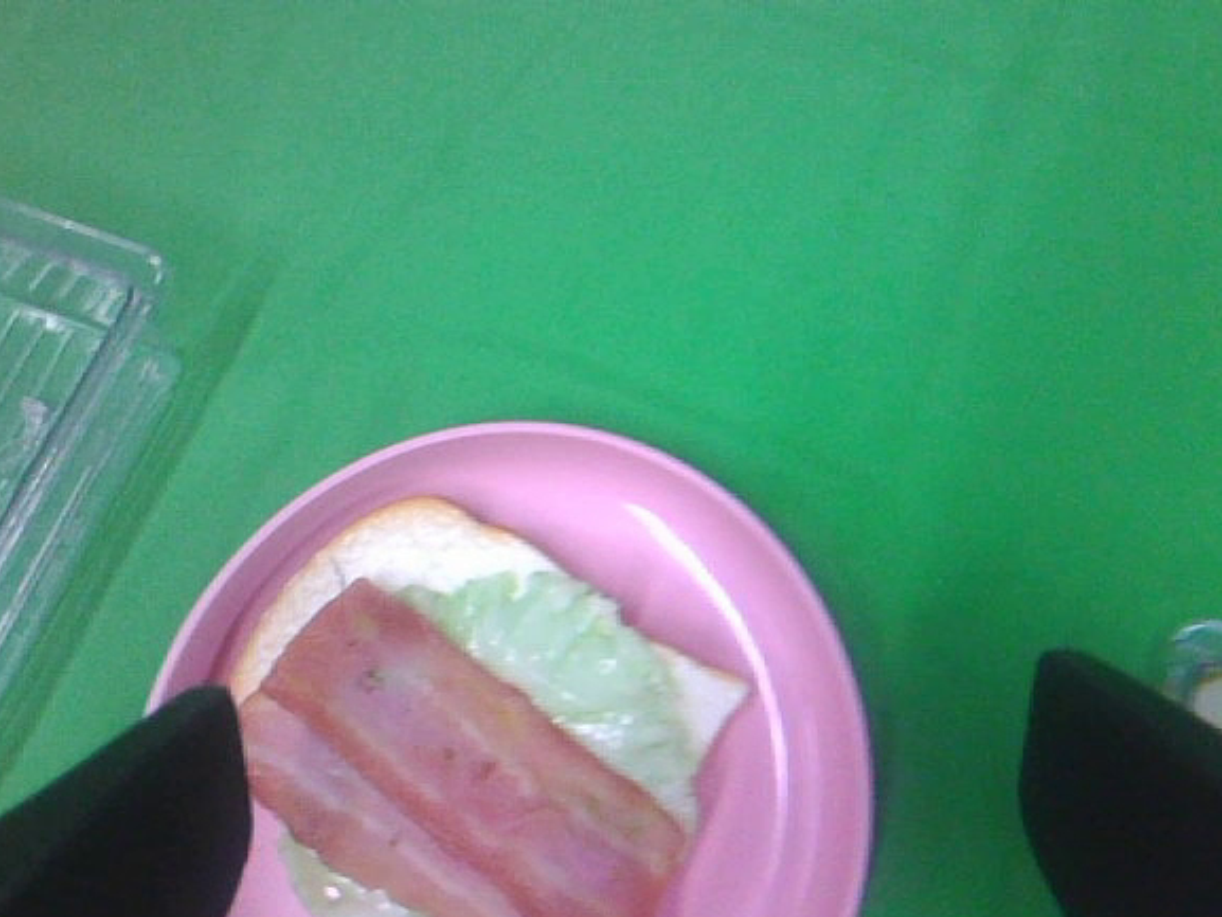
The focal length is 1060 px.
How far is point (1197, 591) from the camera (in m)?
0.341
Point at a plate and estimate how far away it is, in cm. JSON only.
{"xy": [765, 901], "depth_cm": 30.7}
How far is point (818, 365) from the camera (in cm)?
36.5
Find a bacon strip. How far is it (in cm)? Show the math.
Pixel: (519, 810)
Edges: (291, 645), (652, 911)
Size in pixels = sqrt((652 - 291)^2 + (911 - 645)^2) = 448 px
Real size ≈ 12.6 cm
Depth = focal length * real size / size in pixels = 1060 * 12.6 / 448 = 29.8 cm
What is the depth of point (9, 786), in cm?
32.5
